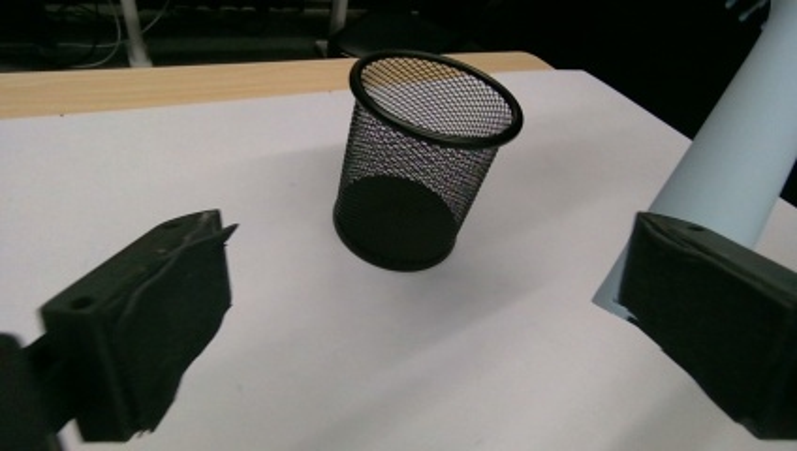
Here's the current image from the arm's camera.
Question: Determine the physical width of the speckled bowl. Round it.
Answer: I don't see a speckled bowl.

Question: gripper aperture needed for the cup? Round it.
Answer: Best guess: 7cm.

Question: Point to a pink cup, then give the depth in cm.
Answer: I can't answer that: there isn't a pink cup in the photo.

